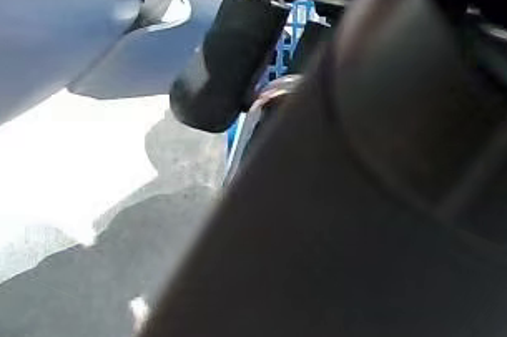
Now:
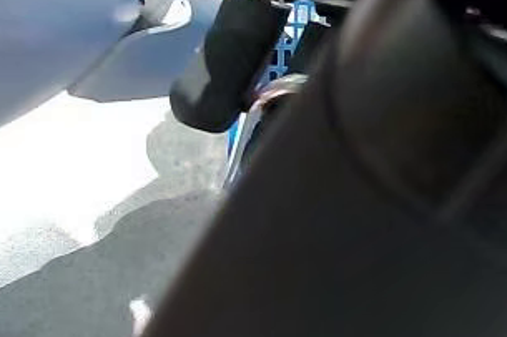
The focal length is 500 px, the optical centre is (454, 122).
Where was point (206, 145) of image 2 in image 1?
[205, 143]
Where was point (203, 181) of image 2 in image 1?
[202, 179]
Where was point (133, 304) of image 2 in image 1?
[132, 301]
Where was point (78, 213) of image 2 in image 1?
[77, 210]
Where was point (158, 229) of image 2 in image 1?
[157, 227]
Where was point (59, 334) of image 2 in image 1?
[57, 331]
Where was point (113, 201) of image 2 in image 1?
[112, 199]
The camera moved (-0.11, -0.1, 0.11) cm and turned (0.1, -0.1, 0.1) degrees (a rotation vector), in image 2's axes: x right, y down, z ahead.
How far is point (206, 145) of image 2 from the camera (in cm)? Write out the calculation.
Match in image 1: (205, 143)
Lens distortion: small
Corrected for the turn = (205, 143) rotated by (-0.1, 0.1, -0.1) degrees = (206, 144)
Shift in y = 144 − 145 = -1 px, too small to triangulate
Depth ≈ 46.9 cm
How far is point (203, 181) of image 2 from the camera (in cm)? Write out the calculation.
Match in image 1: (202, 179)
Lens distortion: small
Corrected for the turn = (202, 179) rotated by (-0.1, 0.1, -0.1) degrees = (203, 180)
Shift in y = 180 − 181 = -1 px, too small to triangulate
Depth ≈ 46.5 cm
